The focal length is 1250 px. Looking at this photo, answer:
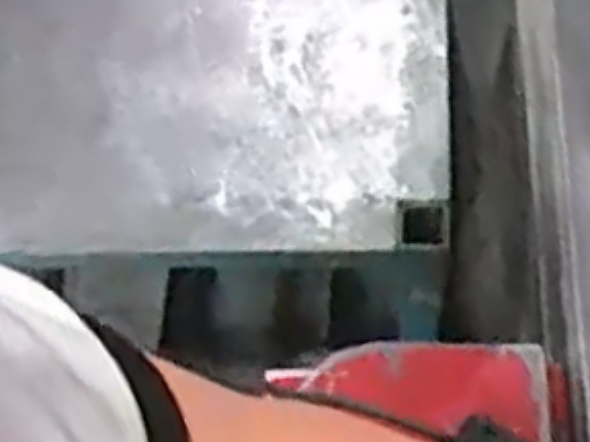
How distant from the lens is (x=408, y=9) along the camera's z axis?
1.110 meters

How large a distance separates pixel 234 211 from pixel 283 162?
58 mm

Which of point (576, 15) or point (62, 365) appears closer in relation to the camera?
point (62, 365)

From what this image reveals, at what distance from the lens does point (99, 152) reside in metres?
1.083

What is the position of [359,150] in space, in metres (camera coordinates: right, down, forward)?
(0.054, -0.059, 1.041)

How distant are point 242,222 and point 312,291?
0.300 ft

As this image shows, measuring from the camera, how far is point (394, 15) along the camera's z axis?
1.109 meters

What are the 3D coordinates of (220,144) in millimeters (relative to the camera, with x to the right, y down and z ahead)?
(-63, -66, 1068)

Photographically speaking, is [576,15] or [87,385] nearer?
[87,385]

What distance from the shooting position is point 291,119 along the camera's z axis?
3.448 ft

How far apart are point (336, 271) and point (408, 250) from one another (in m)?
0.064

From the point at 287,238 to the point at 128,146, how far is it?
6.54 inches

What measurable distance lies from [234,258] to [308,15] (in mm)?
235

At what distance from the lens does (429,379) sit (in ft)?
1.837

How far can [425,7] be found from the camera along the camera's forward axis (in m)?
1.111

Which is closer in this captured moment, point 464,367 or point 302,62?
point 464,367

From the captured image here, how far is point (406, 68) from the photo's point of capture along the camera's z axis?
1.079 meters

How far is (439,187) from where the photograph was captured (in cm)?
103.1

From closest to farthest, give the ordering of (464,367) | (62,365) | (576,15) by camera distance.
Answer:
(62,365) < (464,367) < (576,15)

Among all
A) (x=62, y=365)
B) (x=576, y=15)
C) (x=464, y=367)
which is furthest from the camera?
(x=576, y=15)

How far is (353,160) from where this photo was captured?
1.038m

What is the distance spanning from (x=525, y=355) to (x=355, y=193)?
47.8cm

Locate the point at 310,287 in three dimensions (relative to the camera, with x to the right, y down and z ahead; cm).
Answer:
(1.3, 5.7, 107.0)
